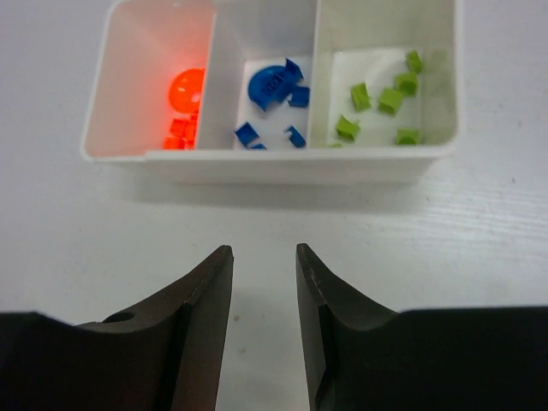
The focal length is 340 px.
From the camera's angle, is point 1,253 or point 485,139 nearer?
point 485,139

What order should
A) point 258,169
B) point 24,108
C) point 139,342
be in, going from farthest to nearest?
point 24,108 → point 258,169 → point 139,342

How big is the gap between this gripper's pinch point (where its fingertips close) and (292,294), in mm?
143

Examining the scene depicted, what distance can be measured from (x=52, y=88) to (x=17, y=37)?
122mm

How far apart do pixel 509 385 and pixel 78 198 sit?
420 millimetres

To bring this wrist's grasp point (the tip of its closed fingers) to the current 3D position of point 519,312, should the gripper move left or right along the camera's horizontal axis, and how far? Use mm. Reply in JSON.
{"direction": "right", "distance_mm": 29}

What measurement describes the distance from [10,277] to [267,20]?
1.288 feet

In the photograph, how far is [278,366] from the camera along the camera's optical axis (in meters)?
0.273

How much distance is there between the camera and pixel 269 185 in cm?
30.4

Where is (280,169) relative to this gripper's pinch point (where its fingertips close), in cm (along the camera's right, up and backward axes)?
(0.8, 4.6, -8.6)

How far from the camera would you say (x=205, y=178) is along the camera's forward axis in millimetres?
293

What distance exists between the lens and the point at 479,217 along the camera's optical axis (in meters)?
0.248

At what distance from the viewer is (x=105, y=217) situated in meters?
0.356

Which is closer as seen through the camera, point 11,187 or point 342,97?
point 342,97

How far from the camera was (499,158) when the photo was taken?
0.251 metres

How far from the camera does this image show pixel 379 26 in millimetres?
268

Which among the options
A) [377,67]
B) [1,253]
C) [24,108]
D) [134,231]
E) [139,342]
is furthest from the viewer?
[24,108]

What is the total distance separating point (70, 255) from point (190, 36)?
0.259 metres

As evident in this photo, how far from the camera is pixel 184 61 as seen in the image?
34.3 cm

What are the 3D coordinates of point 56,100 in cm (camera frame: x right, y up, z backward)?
(-27.1, 13.3, -41.5)

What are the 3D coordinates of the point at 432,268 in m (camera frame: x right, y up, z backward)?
(0.117, -0.045, -0.251)

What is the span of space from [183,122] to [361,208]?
0.629 feet

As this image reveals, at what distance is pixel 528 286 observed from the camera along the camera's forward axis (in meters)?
0.231

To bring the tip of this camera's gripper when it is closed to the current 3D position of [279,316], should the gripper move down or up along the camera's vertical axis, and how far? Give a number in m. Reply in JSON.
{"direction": "down", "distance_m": 0.071}

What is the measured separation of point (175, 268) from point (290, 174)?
0.149 metres

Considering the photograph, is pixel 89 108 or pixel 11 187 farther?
pixel 11 187

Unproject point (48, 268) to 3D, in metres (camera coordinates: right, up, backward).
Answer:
(-0.250, -0.066, -0.368)
